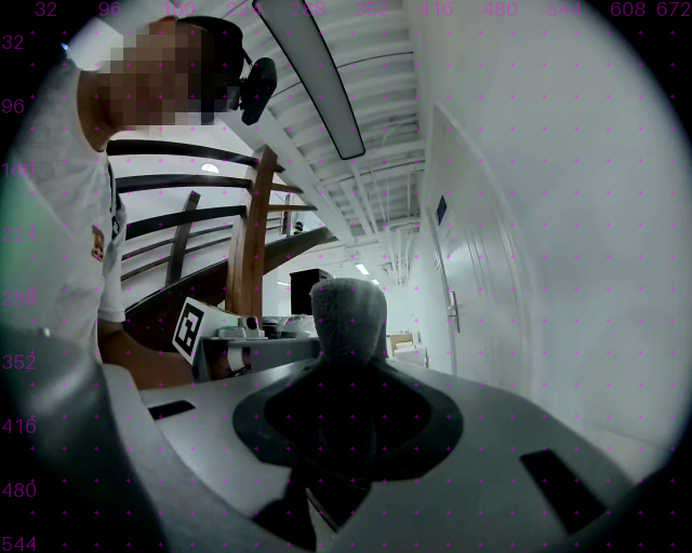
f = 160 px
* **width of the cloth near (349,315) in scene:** 4 centimetres.
